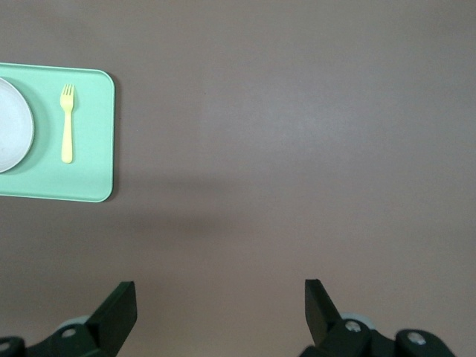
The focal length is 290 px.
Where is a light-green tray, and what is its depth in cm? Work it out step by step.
Location: (42, 176)
Opposite edges: (55, 199), (57, 67)
Size in the image = √((57 - 55)² + (199 - 67)²) = 132 px
True size ≈ 26.7 cm
Distance from the camera = focal length × true size / size in the image = 290 × 26.7 / 132 = 58.7 cm
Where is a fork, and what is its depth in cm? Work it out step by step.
Location: (67, 100)
Opposite edges: (65, 163), (67, 84)
Size in the image = √((67 - 65)² + (163 - 84)²) = 79 px
True size ≈ 15.8 cm
Distance from the camera = focal length × true size / size in the image = 290 × 15.8 / 79 = 58.0 cm
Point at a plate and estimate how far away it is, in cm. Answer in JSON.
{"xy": [17, 126], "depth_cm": 58.1}
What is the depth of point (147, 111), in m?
0.574
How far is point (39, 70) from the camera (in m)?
0.568
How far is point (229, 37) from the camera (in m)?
0.552
